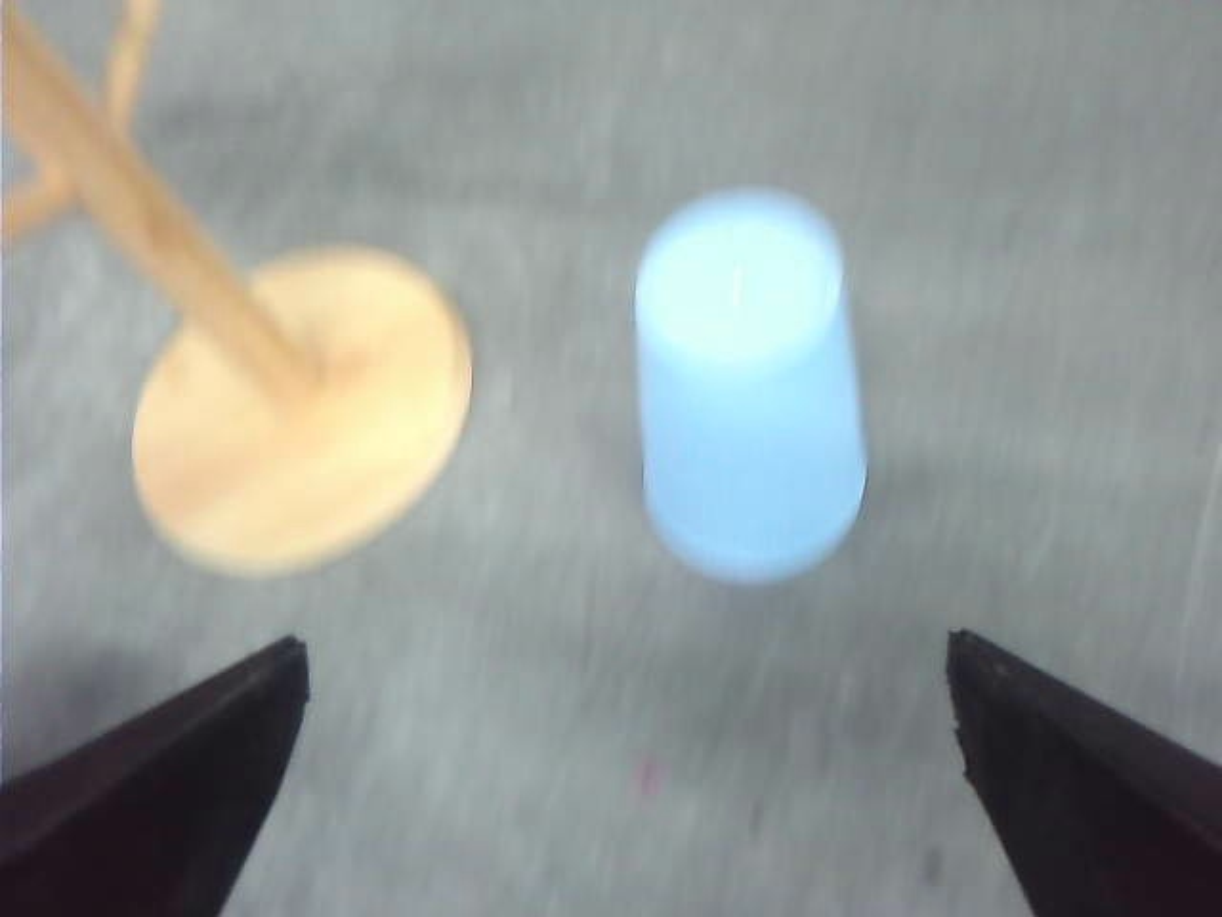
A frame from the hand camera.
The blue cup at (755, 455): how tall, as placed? Its top is 0.109m up.
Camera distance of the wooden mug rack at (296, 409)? Estimated at 0.364m.
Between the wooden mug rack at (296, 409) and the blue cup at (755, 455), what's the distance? Around 0.208m, point to point.
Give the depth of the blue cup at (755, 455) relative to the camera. I'd say 0.257m.
